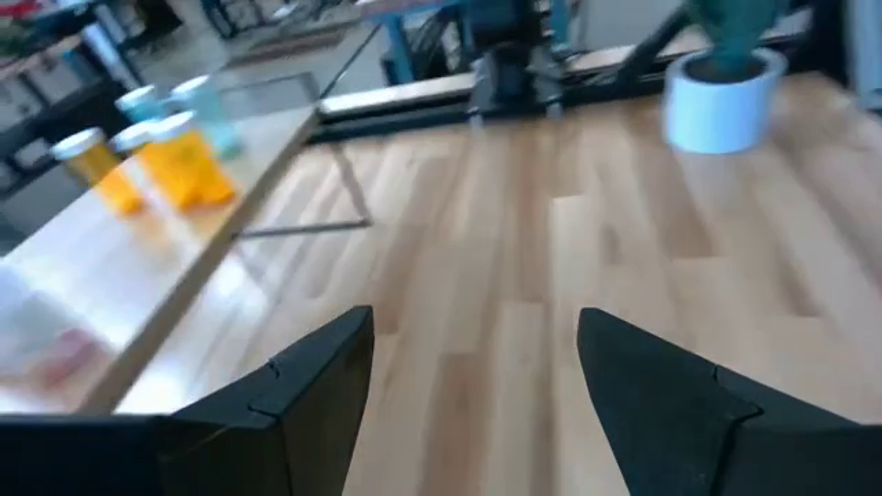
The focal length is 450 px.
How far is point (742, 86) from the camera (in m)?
0.415
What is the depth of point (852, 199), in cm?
37.9
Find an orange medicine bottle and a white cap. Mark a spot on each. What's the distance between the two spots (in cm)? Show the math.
Orange medicine bottle: at (80, 150), depth ≈ 31.8 cm
White cap: at (167, 128), depth ≈ 29.8 cm
Gap across the image ≈ 7.6 cm
Depth gap = 31.8 - 29.8 = 2.0 cm
Straight-line distance = sqrt(gap across the image^2 + depth gap^2) = sqrt(7.6^2 + 2.0^2) = 7.9 cm
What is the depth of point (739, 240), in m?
0.376
